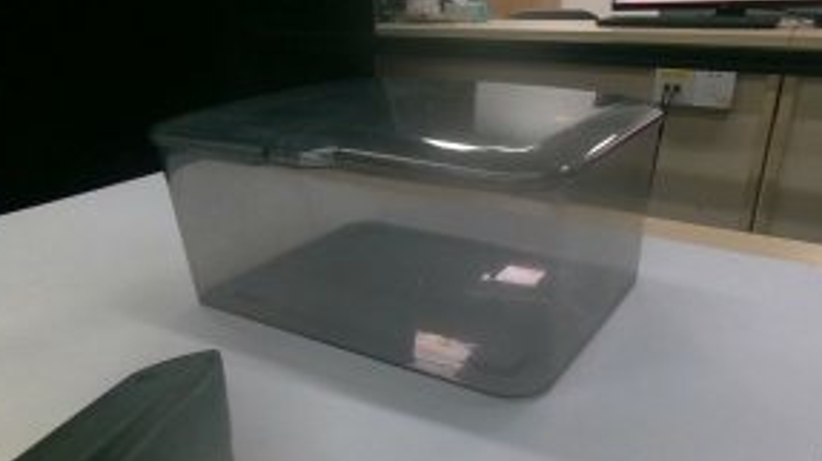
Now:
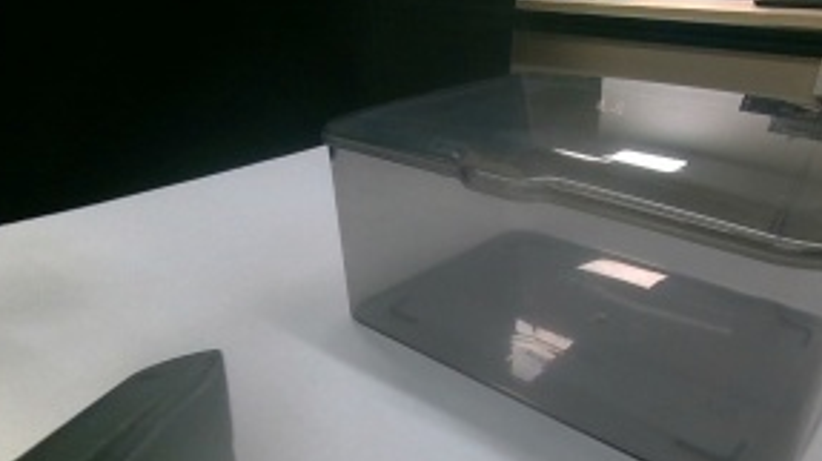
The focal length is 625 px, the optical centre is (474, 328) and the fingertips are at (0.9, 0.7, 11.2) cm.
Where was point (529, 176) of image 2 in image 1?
[314, 148]
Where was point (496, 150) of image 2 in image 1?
[293, 132]
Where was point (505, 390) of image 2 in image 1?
[336, 343]
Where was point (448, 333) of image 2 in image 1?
[285, 304]
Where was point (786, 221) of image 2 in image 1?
[510, 161]
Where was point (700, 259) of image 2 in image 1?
[476, 215]
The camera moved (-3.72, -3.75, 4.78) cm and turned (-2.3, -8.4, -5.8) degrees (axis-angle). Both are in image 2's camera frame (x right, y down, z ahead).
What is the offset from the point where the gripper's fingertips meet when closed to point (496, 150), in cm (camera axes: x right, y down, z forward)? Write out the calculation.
Match in image 1: (293, 132)
Lens distortion: small
With the camera's turn undone = (293, 132) rotated by (2.3, 8.4, 5.8) degrees = (408, 98)
Parallax in x = 408 - 496 = -88 px
Pixels from centre = 408 - 474 = -66 px
Depth = (focal length × move right - pixels from centre × move ahead) / parallax = (625 × (-3.72) - (-66) × 4.78) / (-88) = (-2325 - (-315.48)) / (-88) = -2009.52 / (-88) = 22.8 cm
Right of the camera = (x - centre x) × depth / focal length = (496 - 474) × 22.8 / 625 = 0.8 cm
Down from the camera = (y - centre y) × depth / focal length = (150 - 328) × 22.8 / 625 = -6.5 cm
Offset = (right, down, depth) - fingertips = (0.8, -6.5, 22.8) - (0.9, 0.7, 11.2) = (-0.1, -7.2, 11.6) cm
Between the fingers? no
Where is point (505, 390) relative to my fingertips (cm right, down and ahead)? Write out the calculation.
Match in image 1: (336, 343)
Lens distortion: small
With the camera's turn undone = (336, 343) rotated by (2.3, 8.4, 5.8) degrees = (430, 309)
Parallax in y = 309 - 390 = -81 px
Pixels from centre = 309 - 328 = -19 px
Depth = (focal length × move down - pixels from centre × move ahead) / parallax = (625 × (-3.75) - (-19) × 4.78) / (-81) = (-2343.75 - (-90.82)) / (-81) = -2252.93 / (-81) = 27.8 cm
Right of the camera = (x - centre x) × depth / focal length = (505 - 474) × 27.8 / 625 = 1.4 cm
Down from the camera = (y - centre y) × depth / focal length = (390 - 328) × 27.8 / 625 = 2.8 cm
Offset = (right, down, depth) - fingertips = (1.4, 2.8, 27.8) - (0.9, 0.7, 11.2) = (0.5, 2.1, 16.6) cm
Between the fingers? no
